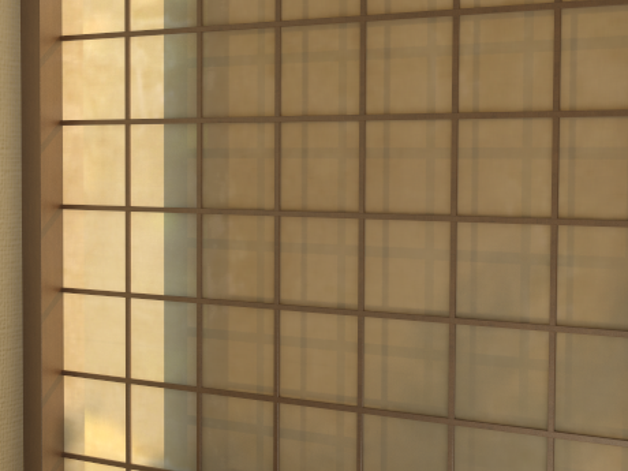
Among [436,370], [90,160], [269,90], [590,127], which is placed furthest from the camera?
[90,160]

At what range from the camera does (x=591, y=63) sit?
277cm

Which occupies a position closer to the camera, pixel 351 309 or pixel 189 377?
pixel 351 309

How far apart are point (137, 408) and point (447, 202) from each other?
115 centimetres

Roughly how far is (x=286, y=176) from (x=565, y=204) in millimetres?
768

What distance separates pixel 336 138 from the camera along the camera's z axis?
312 cm

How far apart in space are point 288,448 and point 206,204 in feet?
2.30

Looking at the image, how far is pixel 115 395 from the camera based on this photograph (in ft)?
11.6

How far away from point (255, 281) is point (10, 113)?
0.91 m

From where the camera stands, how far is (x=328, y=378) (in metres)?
3.17

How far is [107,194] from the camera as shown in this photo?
3521 millimetres

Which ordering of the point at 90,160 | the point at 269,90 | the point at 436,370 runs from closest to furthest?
1. the point at 436,370
2. the point at 269,90
3. the point at 90,160

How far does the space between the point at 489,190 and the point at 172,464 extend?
124 cm

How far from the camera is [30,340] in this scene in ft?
11.7

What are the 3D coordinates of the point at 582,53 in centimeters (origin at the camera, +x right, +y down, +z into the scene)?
(61, -42, 278)

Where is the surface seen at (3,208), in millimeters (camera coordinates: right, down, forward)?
(-903, -79, 3506)

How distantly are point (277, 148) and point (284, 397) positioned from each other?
0.67m

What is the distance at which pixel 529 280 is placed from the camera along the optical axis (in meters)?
2.87

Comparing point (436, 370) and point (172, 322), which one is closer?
point (436, 370)

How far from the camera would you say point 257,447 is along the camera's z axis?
3.29 meters

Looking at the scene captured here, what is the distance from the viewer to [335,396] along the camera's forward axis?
3.16 metres

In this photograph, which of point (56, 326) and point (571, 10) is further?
point (56, 326)

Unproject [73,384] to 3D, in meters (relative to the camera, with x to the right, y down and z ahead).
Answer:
(-0.72, 0.45, 3.62)
